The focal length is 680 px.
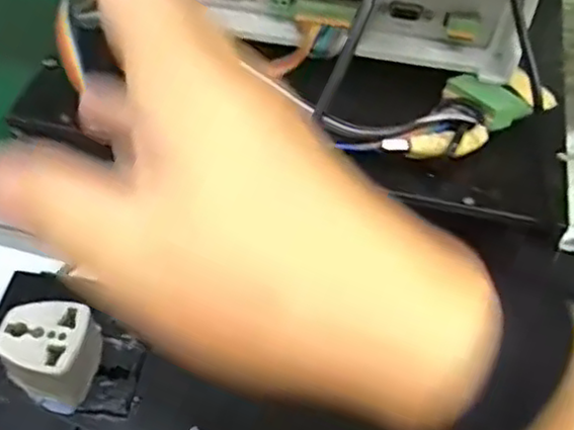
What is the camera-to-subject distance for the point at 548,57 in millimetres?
421

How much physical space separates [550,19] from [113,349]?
0.336m

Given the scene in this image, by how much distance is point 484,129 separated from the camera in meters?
0.352

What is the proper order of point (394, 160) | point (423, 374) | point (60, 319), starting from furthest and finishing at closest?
point (394, 160)
point (60, 319)
point (423, 374)

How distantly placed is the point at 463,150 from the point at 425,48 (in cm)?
7.2

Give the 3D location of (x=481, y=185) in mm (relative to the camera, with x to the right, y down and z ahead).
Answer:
(99, -15, 347)

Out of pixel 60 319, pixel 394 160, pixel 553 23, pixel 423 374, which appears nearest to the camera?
pixel 423 374

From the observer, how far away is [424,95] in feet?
1.271

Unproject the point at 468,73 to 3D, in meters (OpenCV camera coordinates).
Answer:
(0.100, -0.078, 0.379)

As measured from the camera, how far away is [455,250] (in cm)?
14.9

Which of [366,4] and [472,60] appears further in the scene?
[472,60]

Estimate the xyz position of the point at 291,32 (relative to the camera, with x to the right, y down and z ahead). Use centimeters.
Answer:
(0.2, -10.3, 39.0)

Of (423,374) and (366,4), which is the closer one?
(423,374)

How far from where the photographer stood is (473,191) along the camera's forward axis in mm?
344

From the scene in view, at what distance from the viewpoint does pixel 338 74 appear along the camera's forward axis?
323mm

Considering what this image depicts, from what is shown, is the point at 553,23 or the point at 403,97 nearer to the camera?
the point at 403,97

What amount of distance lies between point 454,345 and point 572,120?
1.284ft

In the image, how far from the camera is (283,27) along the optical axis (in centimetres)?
39.1

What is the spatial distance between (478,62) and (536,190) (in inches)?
3.20

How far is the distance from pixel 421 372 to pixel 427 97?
0.889ft

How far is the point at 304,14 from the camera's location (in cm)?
37.0

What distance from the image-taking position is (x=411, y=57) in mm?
386

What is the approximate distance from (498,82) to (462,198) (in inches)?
2.97
